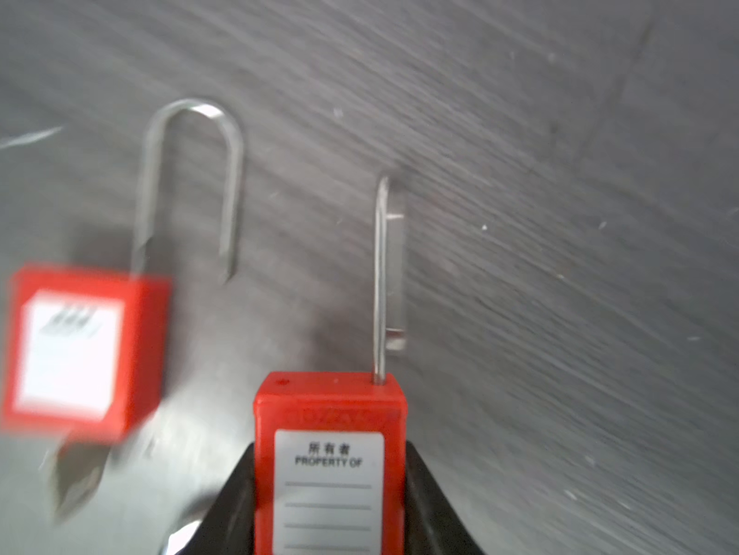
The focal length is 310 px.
Q1. closest to cam between the surface at (70, 360) and the surface at (207, 505)?
A1. The surface at (70, 360) is closer to the camera.

Q2. what is distance of the surface at (201, 185) to the camera
A2. The camera is 10.5 cm from the surface at (201, 185).

Q3. Report the depth value at the surface at (209, 363).
A3. Roughly 10.7 cm.

Q4. What's the camera depth reading for the surface at (428, 392)?
A4. Its depth is about 12.0 cm.

Q5. dist the surface at (209, 363) to the surface at (201, 185)?
A5. They're about 6.0 cm apart.

Q6. If I'm looking through this camera, how far away is the surface at (540, 468)?
A6. Approximately 12.7 cm.

Q7. distance from camera to the surface at (304, 338)?
A7. Depth: 11.2 cm.

Q8. Can you measure the surface at (428, 392) to the surface at (540, 468)?
A8. Looks like 5.1 cm.

